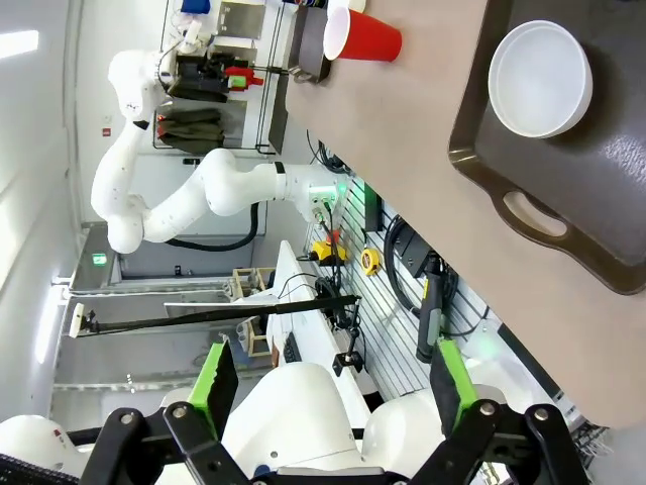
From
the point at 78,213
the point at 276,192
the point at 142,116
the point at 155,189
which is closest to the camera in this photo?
the point at 142,116

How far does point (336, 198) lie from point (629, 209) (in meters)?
0.884

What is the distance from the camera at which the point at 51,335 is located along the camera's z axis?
268.2 centimetres

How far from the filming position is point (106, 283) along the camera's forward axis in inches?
138.47

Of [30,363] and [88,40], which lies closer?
[30,363]

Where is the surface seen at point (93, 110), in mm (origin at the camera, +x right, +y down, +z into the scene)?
(-2474, -1491, 3191)

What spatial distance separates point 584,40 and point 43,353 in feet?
12.056

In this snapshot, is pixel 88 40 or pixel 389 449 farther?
pixel 88 40

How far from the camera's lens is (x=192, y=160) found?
396.7 cm

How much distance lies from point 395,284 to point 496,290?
1.453 ft

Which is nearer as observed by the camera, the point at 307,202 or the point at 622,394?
the point at 622,394

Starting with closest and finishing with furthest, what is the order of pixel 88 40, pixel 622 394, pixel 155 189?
1. pixel 622 394
2. pixel 88 40
3. pixel 155 189

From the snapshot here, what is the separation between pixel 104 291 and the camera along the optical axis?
10.825 feet

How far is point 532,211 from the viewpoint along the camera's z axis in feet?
1.106

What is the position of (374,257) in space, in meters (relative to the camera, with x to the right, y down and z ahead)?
(0.129, 0.019, 0.914)

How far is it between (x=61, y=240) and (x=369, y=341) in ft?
11.541

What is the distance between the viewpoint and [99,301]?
322.1cm

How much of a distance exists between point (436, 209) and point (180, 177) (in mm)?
4060

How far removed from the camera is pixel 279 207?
13.068 feet

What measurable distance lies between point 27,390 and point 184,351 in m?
1.538

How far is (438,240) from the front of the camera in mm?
490

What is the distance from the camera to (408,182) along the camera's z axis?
1.814 ft

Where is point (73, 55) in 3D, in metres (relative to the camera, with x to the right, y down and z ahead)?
(-2.569, -1.993, 2.739)
